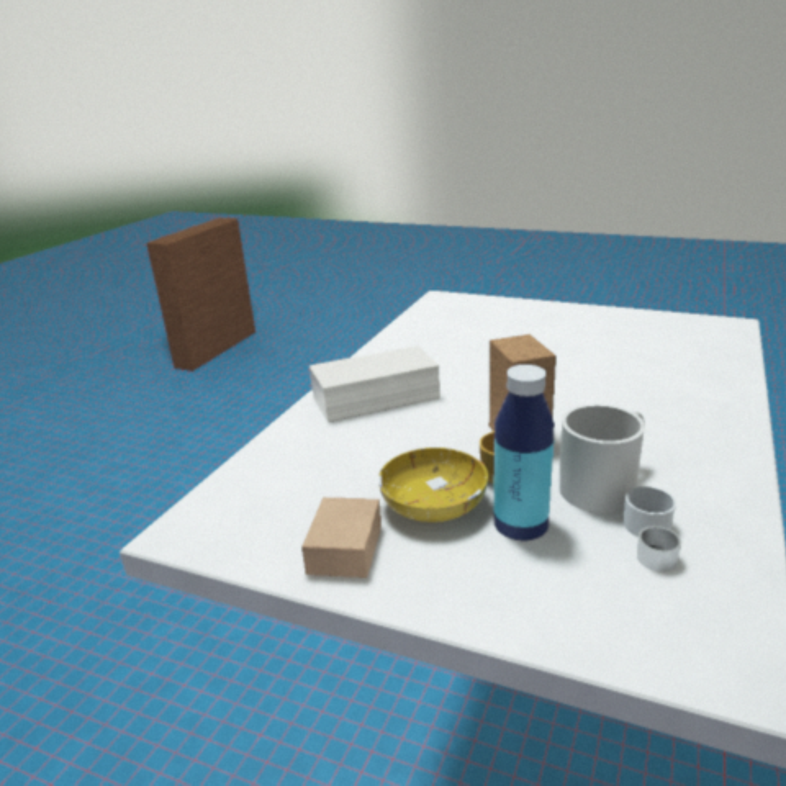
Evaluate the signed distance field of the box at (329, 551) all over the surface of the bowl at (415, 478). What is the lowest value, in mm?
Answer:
About 6 mm
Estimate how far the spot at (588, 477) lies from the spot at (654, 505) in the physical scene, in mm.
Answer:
About 65 mm
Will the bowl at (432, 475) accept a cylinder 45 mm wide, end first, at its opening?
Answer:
Yep
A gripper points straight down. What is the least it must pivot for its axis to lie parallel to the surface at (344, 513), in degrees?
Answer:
About 90°
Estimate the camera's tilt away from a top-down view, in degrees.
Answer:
About 64°
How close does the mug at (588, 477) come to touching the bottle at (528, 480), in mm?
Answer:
About 29 mm
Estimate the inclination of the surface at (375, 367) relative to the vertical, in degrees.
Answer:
About 89°
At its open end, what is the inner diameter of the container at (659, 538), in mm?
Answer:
About 29 mm
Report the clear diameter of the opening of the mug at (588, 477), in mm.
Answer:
About 66 mm
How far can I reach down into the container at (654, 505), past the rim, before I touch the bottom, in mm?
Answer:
About 26 mm
